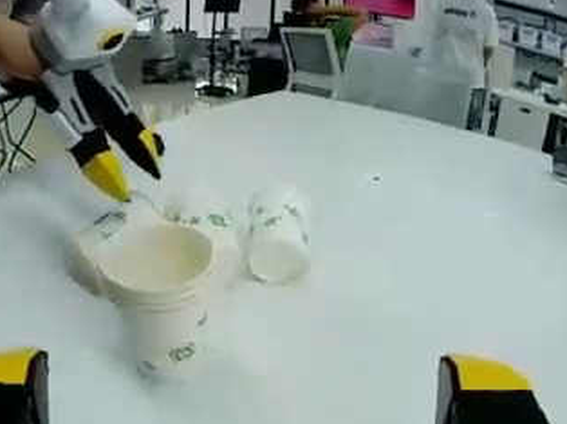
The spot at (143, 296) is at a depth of 20 cm.
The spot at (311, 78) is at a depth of 216 cm.
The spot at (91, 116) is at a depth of 29 cm.
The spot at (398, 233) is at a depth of 48 cm.
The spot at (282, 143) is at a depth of 78 cm.
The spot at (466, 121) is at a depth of 107 cm.
